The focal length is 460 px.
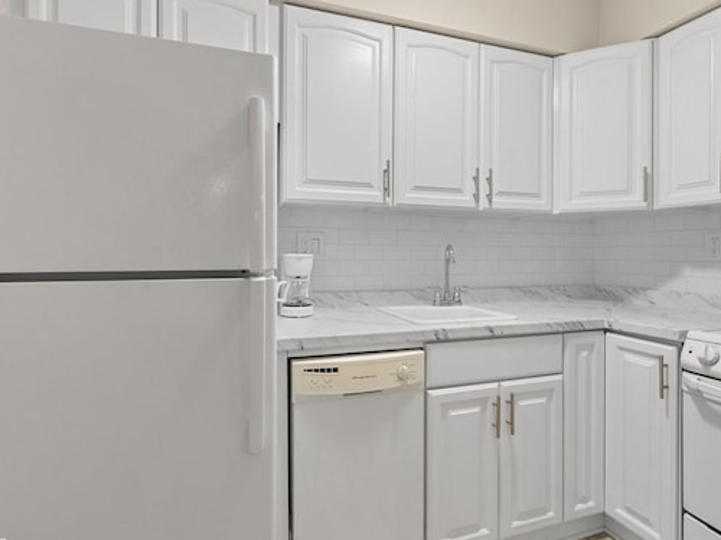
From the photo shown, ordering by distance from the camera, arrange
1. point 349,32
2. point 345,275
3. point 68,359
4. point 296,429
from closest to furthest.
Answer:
point 68,359
point 296,429
point 349,32
point 345,275

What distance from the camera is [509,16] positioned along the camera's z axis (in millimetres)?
2134

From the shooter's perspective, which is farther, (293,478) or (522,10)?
(522,10)

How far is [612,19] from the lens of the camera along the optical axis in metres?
2.26

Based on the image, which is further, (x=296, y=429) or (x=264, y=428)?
(x=296, y=429)

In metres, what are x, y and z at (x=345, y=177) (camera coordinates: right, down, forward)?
(-0.06, -0.39, 1.91)

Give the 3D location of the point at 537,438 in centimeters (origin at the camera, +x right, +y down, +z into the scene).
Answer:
(69, 66, 179)

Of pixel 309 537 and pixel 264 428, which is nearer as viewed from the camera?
pixel 264 428

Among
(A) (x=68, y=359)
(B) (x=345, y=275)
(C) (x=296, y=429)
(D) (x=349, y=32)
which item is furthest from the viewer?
(B) (x=345, y=275)

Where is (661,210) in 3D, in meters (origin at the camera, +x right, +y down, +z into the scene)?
(1.41, -0.28, 2.10)

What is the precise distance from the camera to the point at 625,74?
2080 mm

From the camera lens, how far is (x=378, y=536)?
62.2 inches

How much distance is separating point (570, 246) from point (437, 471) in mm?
1666

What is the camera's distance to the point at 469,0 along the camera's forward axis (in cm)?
206

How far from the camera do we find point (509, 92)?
2162 mm

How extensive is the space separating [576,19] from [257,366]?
2.37 metres

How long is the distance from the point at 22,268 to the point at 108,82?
1.32 ft

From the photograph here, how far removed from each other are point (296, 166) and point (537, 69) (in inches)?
52.3

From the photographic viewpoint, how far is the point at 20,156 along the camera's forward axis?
0.88 m

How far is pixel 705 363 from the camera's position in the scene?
4.88ft

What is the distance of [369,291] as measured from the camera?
7.52 feet

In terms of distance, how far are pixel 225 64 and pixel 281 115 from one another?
84cm

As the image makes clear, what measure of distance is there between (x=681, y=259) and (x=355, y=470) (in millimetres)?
1889
